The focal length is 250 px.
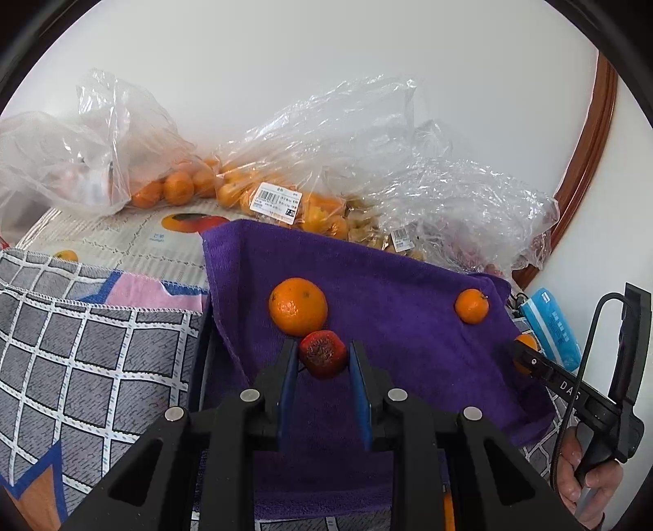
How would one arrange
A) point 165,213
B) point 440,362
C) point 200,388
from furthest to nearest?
point 165,213 → point 440,362 → point 200,388

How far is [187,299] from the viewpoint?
0.169 meters

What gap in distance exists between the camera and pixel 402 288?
0.262 meters

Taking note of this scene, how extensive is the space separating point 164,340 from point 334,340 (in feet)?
0.359

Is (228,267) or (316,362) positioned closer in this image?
(316,362)

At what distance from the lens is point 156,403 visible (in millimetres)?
105

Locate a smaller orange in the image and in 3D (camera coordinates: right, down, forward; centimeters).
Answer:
(471, 305), at (17.1, 2.5, 25.1)

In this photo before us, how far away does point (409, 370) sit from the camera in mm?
188

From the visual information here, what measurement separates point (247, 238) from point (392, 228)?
170 mm

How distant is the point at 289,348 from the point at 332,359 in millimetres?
20

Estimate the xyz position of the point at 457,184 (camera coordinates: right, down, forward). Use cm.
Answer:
(16.7, -12.3, 26.1)

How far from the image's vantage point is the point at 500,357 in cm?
22.6

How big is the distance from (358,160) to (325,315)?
21.2 centimetres

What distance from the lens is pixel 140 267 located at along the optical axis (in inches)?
6.74

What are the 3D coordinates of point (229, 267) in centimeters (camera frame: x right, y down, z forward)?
(-6.4, -1.1, 16.3)

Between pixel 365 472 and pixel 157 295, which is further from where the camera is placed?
pixel 157 295

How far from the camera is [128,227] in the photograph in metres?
0.195

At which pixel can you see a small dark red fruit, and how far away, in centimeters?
(323, 354), 10.9 centimeters

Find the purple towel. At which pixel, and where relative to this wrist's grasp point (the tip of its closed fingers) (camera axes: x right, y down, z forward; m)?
[392, 294], offset (0.072, -0.024, 0.122)

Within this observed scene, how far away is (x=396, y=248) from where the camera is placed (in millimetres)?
289
